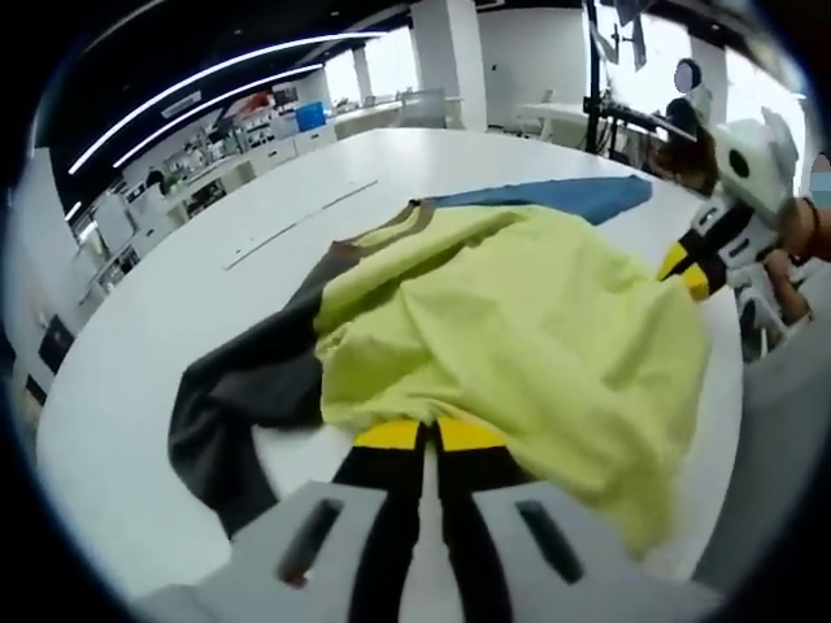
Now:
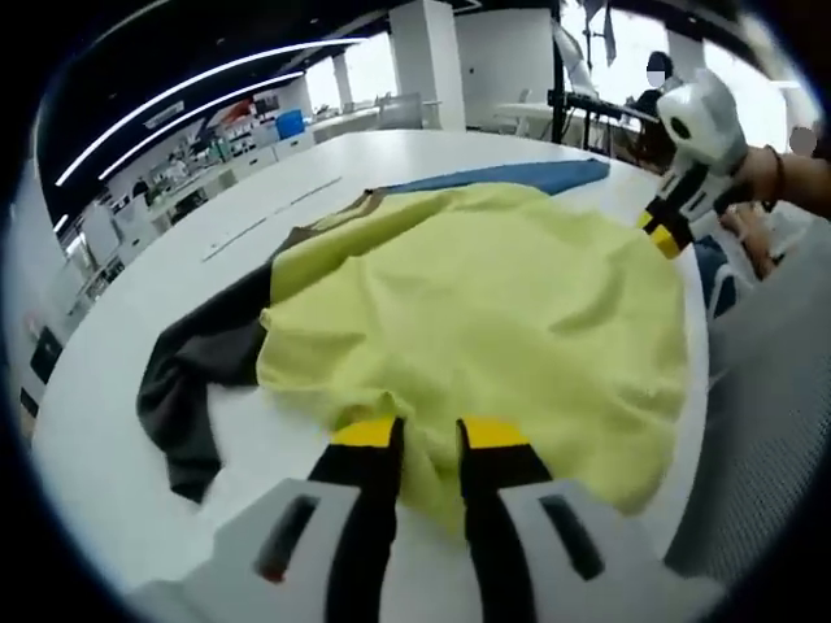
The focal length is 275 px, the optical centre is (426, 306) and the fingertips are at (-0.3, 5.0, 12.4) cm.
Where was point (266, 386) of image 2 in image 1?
[332, 422]
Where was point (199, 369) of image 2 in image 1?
[240, 410]
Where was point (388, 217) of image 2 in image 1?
[446, 238]
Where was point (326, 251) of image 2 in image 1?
[381, 274]
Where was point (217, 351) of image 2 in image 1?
[263, 392]
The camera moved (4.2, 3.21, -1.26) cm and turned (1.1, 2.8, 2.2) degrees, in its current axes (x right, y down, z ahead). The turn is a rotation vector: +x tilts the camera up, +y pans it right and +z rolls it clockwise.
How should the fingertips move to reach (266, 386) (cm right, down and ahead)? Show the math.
Match in image 1: (332, 422)
Lens distortion: too large to triangulate
Estimated depth ~ 14.5 cm
Right of the camera ~ -9.9 cm
Down from the camera ~ 4.9 cm
Offset = (right, down, depth) - fingertips = (-9.9, 4.9, 14.5) - (-0.3, 5.0, 12.4) = (-9.6, -0.1, 2.1) cm
Between the fingers? no
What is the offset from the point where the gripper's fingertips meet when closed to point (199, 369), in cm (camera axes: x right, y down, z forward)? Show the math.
Match in image 1: (240, 410)
Lens distortion: too large to triangulate
Estimated depth ~ 15.2 cm
Right of the camera ~ -17.4 cm
Down from the camera ~ 4.8 cm
Offset = (right, down, depth) - fingertips = (-17.4, 4.8, 15.2) - (-0.3, 5.0, 12.4) = (-17.1, -0.2, 2.8) cm
Between the fingers? no
